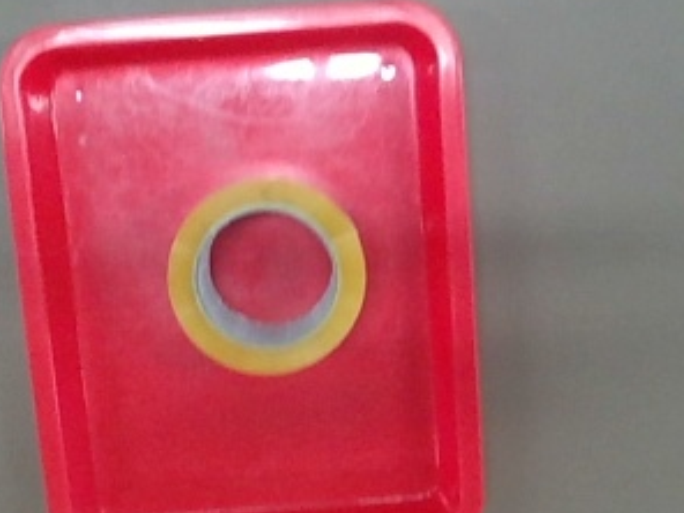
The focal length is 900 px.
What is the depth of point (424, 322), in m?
0.560
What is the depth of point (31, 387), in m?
0.562
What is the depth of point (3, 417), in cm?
56.4
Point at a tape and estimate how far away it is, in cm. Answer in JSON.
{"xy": [253, 345], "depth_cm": 51.2}
